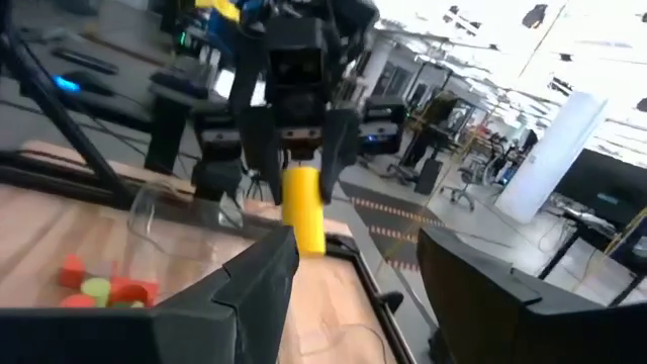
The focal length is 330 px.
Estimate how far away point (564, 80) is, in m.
4.168
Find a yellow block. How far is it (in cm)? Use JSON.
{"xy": [301, 197], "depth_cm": 22.7}
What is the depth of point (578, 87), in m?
4.109
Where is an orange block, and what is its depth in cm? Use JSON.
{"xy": [73, 269], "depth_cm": 42.6}
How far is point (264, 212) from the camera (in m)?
0.787
